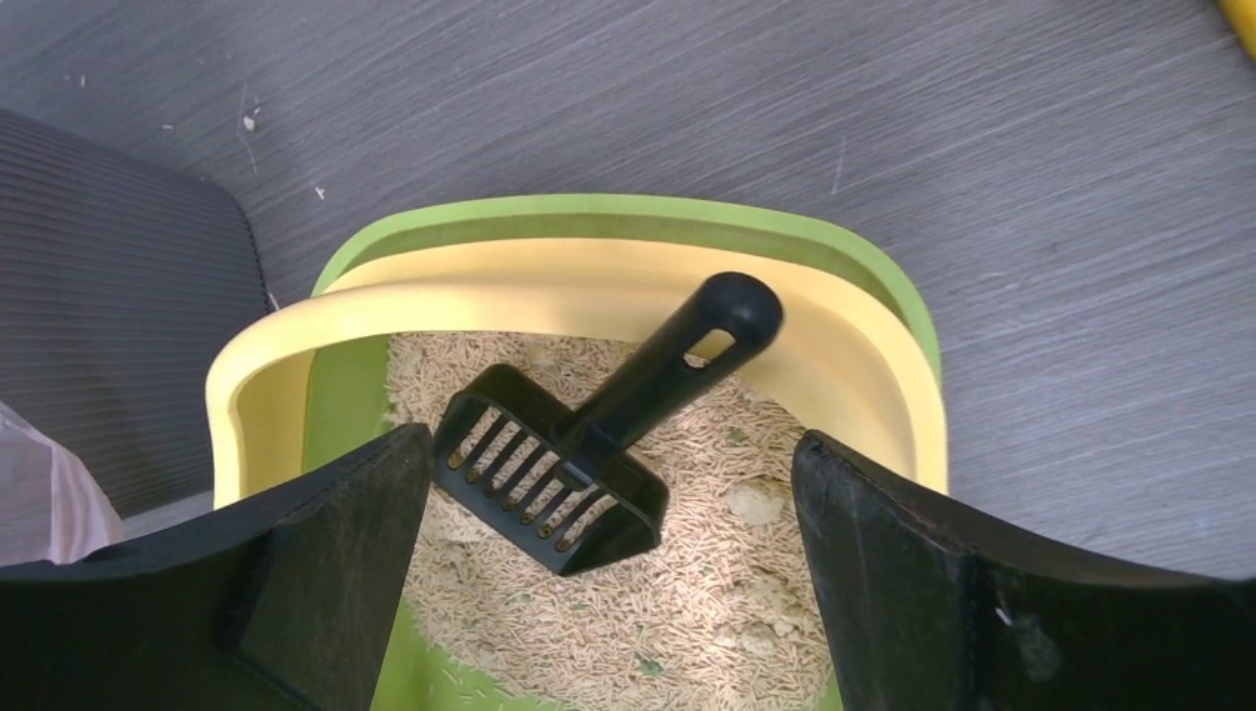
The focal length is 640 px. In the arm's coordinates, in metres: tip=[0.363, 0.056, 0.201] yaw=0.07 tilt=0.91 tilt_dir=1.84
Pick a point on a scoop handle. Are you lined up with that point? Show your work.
Scoop handle: pixel (656, 384)
Spot straight below the gripper: (647, 425)
Error right in the image ≈ 0.005 m
Error up in the image ≈ 0.013 m
Image right, in the arm's axes = (cos(yaw), sin(yaw)) = (cos(0.07), sin(0.07)) = (0.998, 0.070)
Image up, in the arm's axes = (-sin(yaw), cos(yaw)) = (-0.070, 0.998)
Move = error right * image right + error up * image up = 0.005 * (0.998, 0.070) + 0.013 * (-0.070, 0.998) = (0.004, 0.013) m
New position = tip + move = (0.363, 0.056) + (0.004, 0.013) = (0.367, 0.069) m
Distance to move = sqrt(0.004^2 + 0.013^2) = 0.014 m
Lined up (within 0.02 m)? 0.014 < 0.02, so yes
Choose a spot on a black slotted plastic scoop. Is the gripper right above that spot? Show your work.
Black slotted plastic scoop: pixel (538, 467)
Spot straight below the gripper: (647, 425)
Error right in the image ≈ -0.056 m
Error up in the image ≈ -0.021 m
Image right, in the arm's axes = (cos(yaw), sin(yaw)) = (cos(0.07), sin(0.07)) = (0.998, 0.070)
Image up, in the arm's axes = (-sin(yaw), cos(yaw)) = (-0.070, 0.998)
Move = error right * image right + error up * image up = -0.056 * (0.998, 0.070) + (-0.021) * (-0.070, 0.998) = (-0.054, -0.025) m
New position = tip + move = (0.363, 0.056) + (-0.054, -0.025) = (0.309, 0.031) m
Distance to move = sqrt((-0.054)^2 + (-0.025)^2) = 0.060 m
Lined up (within 0.02 m)? 0.060 >= 0.02, so no
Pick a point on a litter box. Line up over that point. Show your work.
Litter box: pixel (294, 385)
Spot straight below the gripper: (647, 425)
Error right in the image ≈ -0.155 m
Error up in the image ≈ 0.011 m
Image right, in the arm's axes = (cos(yaw), sin(yaw)) = (cos(0.07), sin(0.07)) = (0.998, 0.070)
Image up, in the arm's axes = (-sin(yaw), cos(yaw)) = (-0.070, 0.998)
Move = error right * image right + error up * image up = -0.155 * (0.998, 0.070) + 0.011 * (-0.070, 0.998) = (-0.155, 0.000) m
New position = tip + move = (0.363, 0.056) + (-0.155, 0.000) = (0.208, 0.056) m
Distance to move = sqrt((-0.155)^2 + 0.000^2) = 0.155 m
Lined up already (within 0.02 m)? 0.155 >= 0.02, so no
